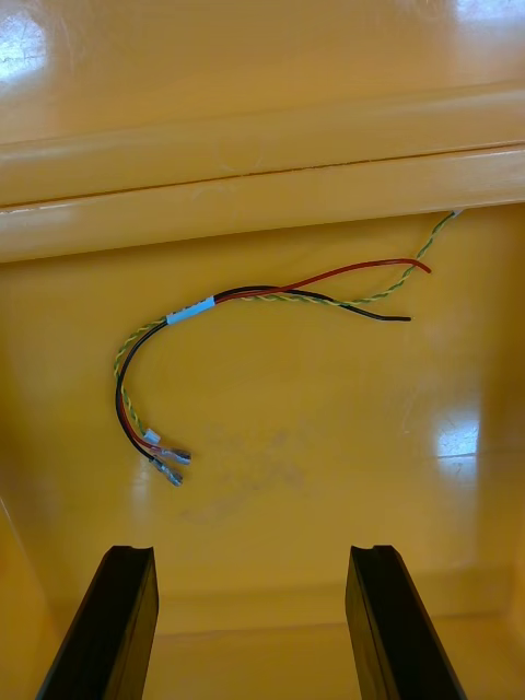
The distance from the camera to the point at [326, 368] is 21 cm.
The distance from the camera to the point at [310, 451] is 23 cm.
The distance from the camera to the point at [38, 593] is 27 cm.
The distance from the camera to the point at [423, 294] is 20 cm.
